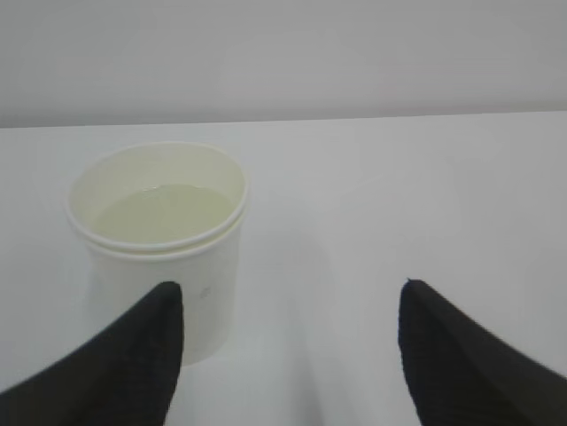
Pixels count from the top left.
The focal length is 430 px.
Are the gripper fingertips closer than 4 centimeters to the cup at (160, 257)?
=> nope
